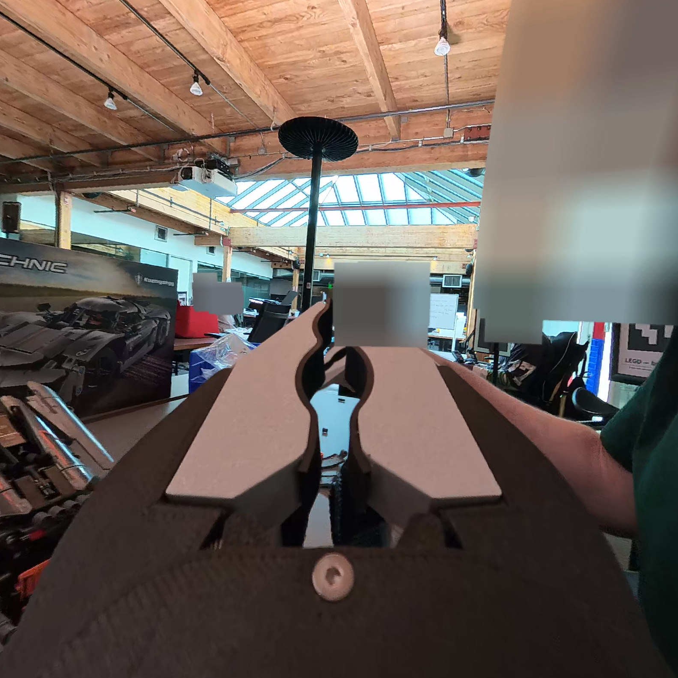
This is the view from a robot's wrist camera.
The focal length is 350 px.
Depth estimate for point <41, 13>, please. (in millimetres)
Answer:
2743 millimetres
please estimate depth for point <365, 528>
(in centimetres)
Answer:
11 centimetres
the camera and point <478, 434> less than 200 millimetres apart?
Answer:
Yes
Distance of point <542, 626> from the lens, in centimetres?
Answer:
5 centimetres
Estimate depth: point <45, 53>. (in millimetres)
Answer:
3453 millimetres
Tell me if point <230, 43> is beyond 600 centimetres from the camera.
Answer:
No
